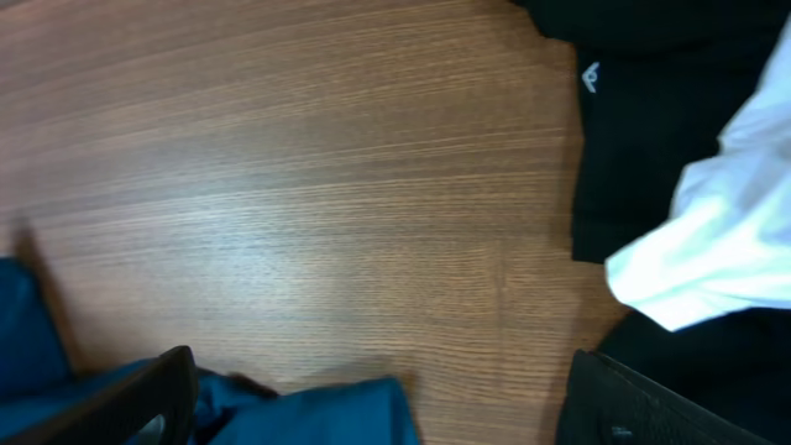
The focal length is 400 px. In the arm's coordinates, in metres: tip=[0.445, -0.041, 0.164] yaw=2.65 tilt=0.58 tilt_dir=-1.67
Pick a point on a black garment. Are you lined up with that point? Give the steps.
Black garment: at (674, 55)
Spot straight below the gripper: (457, 301)
Error right in the picture ≈ 0.120 m
Error up in the picture ≈ 0.137 m
Picture right, in the arm's axes = (cos(yaw), sin(yaw)) = (cos(2.65), sin(2.65)) = (-0.882, 0.472)
Picture up, in the arm's axes = (-sin(yaw), cos(yaw)) = (-0.472, -0.882)
Move = error right × picture right + error up × picture up = 0.120 × (-0.882, 0.472) + 0.137 × (-0.472, -0.882) = (-0.171, -0.064) m
Goal = tip + move = (0.445, -0.041) + (-0.171, -0.064) = (0.274, -0.105) m
Length of the move = √((-0.171)² + (-0.064)²) = 0.183 m
Lined up (within 0.02 m)? 0.183 ≥ 0.02, so no
